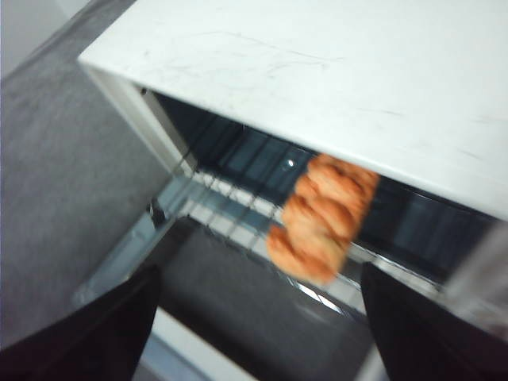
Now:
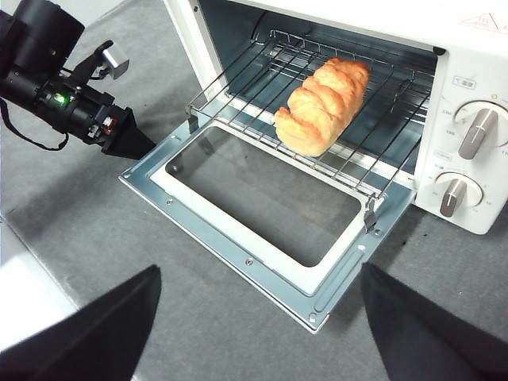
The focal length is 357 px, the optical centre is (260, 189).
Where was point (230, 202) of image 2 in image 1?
[214, 310]
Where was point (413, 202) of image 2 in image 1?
hidden
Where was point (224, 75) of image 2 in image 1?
[191, 153]
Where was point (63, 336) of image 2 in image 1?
on the gripper
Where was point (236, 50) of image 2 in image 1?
[202, 121]
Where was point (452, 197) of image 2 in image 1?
out of view
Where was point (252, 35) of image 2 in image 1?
hidden
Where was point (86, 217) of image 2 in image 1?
hidden
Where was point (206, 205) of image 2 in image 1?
[186, 338]
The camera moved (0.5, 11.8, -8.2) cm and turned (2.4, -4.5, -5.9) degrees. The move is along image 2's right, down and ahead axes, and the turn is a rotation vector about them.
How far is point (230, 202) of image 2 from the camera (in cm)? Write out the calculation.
Same point in image 1: (214, 310)
Lens distortion: small
Without the rotation = (214, 310) rotated by (-2.4, 4.5, 5.9) degrees = (229, 322)
Shift in y = 322 − 202 = 120 px
Pixels from centre = 322 − 189 = 133 px
Depth = (focal length × move down − pixels from centre × move ahead) / shift = (357 × 11.8 − 133 × (-8.2)) / 120 = (4212.6 − (-1090.6)) / 120 = 5303.2 / 120 = 44.2 cm
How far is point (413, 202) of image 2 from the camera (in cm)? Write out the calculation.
Same point in image 1: hidden, so can't triangulate
Depth ≈ 35.1 cm
